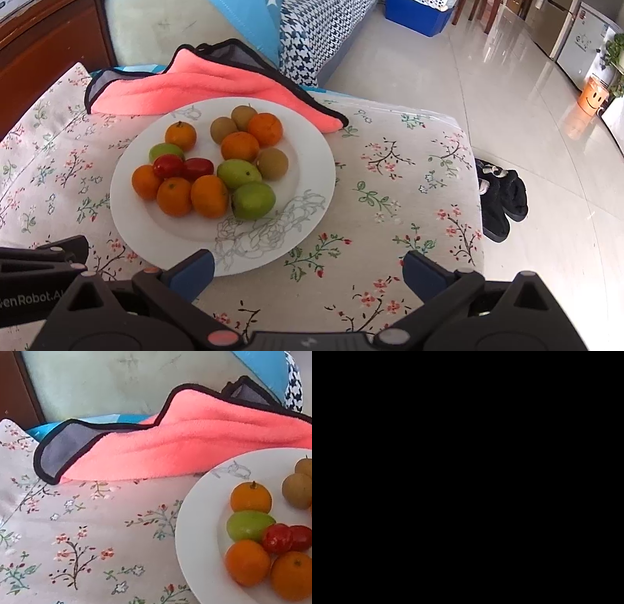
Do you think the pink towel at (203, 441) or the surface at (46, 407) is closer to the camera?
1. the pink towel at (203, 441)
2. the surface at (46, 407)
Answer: 1.
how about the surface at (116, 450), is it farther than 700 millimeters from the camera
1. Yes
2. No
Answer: 2.
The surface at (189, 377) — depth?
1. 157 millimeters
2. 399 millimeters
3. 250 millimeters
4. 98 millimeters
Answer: 2.
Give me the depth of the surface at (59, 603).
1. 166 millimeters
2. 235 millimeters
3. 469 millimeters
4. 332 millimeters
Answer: 2.
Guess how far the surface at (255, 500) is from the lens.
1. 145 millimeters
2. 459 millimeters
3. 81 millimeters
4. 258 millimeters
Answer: 4.
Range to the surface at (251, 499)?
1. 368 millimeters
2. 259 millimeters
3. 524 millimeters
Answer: 2.
